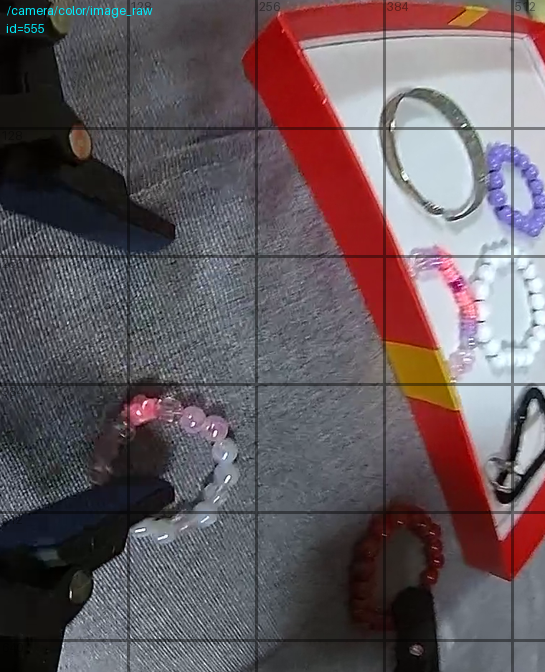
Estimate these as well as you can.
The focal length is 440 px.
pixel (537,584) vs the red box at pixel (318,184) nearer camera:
the red box at pixel (318,184)
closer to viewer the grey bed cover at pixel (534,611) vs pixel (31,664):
pixel (31,664)
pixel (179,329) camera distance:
5 inches
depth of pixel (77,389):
5 inches
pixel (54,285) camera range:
4 inches
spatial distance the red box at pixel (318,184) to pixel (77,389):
4 inches
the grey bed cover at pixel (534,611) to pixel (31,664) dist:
15 inches
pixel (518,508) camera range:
8 inches
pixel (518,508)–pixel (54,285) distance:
10 inches
